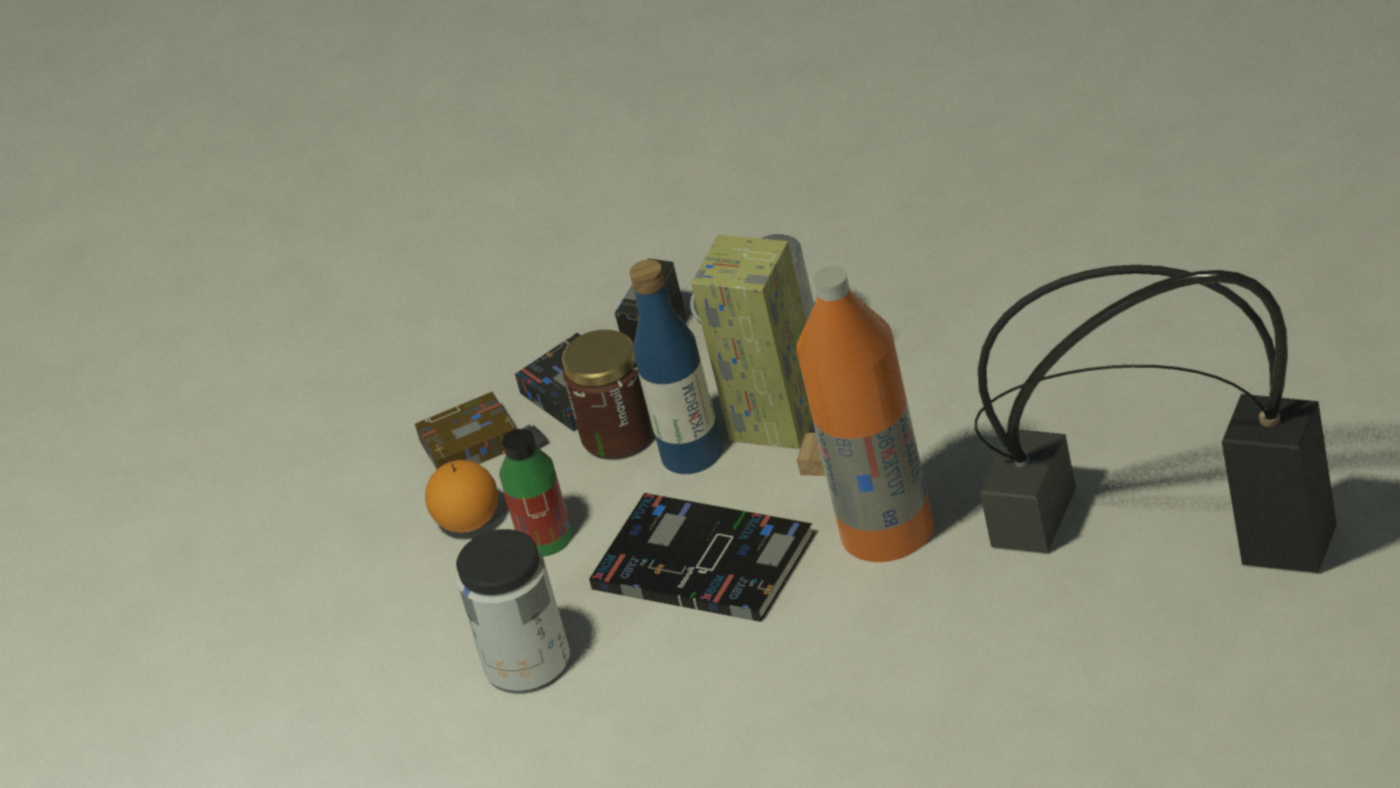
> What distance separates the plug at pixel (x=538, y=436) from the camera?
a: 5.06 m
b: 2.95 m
a
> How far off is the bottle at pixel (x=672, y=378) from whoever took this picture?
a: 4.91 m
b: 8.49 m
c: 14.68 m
a
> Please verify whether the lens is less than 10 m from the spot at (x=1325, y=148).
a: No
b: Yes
b
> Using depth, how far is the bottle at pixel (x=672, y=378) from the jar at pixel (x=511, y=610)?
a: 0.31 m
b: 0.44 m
a
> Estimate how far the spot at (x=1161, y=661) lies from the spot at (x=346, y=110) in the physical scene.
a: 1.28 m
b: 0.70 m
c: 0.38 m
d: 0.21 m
a
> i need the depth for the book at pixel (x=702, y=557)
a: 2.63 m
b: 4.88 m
b
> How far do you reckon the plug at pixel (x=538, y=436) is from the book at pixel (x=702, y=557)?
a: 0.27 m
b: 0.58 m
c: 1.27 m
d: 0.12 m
a
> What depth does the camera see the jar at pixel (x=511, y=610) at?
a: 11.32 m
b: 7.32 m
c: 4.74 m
c
